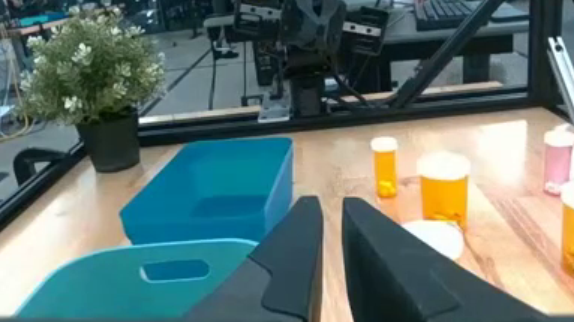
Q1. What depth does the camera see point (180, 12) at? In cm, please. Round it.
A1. 456 cm.

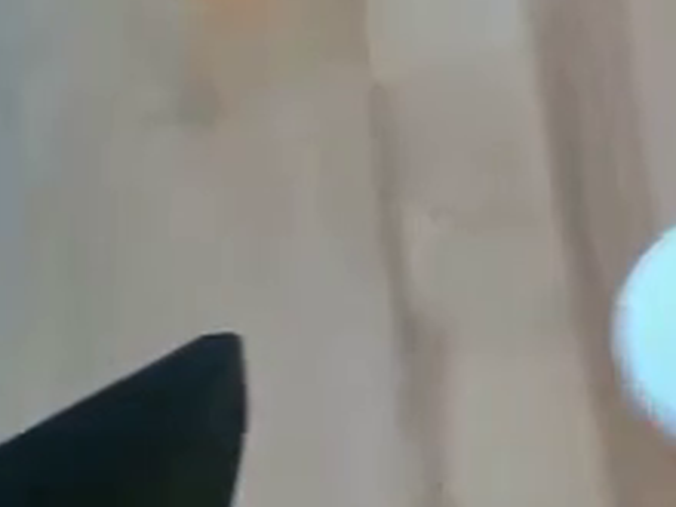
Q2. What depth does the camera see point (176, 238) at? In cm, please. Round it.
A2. 29 cm.

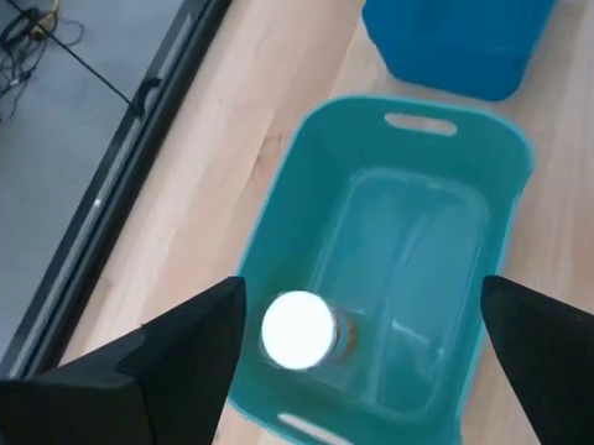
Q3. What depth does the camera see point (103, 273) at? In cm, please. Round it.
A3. 39 cm.

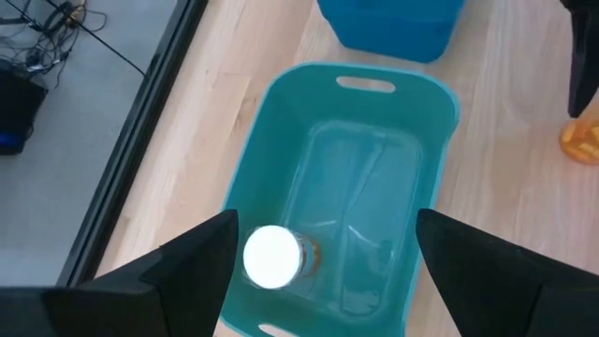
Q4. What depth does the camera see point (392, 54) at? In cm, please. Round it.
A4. 30 cm.

